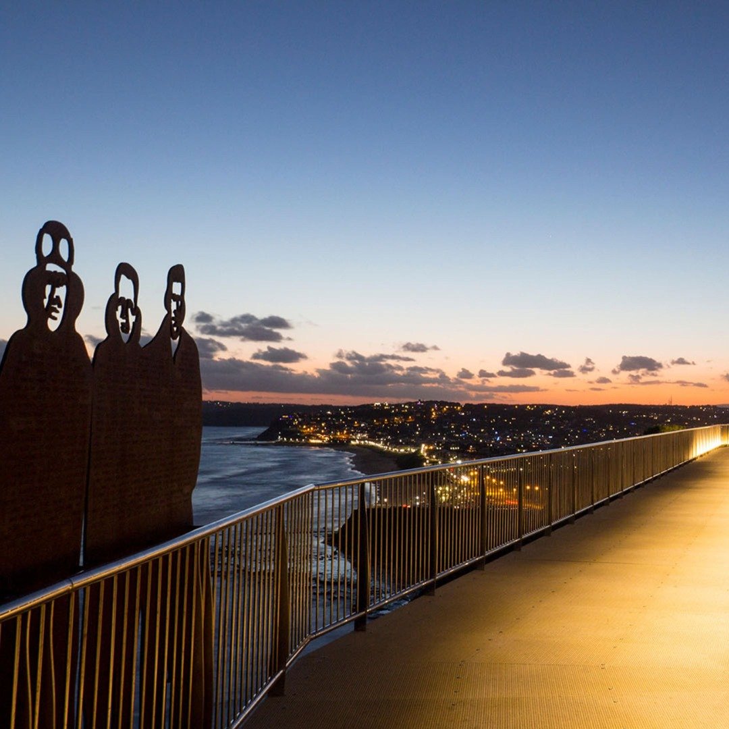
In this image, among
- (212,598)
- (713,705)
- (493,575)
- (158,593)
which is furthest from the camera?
(493,575)

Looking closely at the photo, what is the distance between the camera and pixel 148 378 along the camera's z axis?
1083cm

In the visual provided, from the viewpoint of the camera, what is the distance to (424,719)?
16.4 ft

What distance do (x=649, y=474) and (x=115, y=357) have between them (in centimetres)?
1484

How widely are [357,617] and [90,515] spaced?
3575mm

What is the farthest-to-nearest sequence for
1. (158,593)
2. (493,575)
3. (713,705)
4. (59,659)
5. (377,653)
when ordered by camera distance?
(493,575) > (59,659) > (377,653) > (713,705) > (158,593)

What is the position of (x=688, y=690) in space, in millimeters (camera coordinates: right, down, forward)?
(2052, 2065, 5516)

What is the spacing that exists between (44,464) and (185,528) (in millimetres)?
3223

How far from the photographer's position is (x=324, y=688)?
559 centimetres

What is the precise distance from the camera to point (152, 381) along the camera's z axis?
10891 millimetres

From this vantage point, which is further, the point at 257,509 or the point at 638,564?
the point at 638,564

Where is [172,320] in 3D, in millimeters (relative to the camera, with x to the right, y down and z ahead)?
(-2592, -597, 11742)

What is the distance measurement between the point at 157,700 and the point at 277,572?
1742 millimetres

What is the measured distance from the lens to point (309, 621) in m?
6.38

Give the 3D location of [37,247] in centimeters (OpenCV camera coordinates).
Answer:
(-344, -123, 916)

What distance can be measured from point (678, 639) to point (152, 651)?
449 centimetres

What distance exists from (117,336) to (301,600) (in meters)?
5.24

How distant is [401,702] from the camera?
529 centimetres

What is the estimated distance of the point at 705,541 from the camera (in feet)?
38.5

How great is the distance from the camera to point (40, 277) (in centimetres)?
897

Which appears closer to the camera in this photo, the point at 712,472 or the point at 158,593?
the point at 158,593

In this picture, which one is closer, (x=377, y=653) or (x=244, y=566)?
(x=244, y=566)

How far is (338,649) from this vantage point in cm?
656
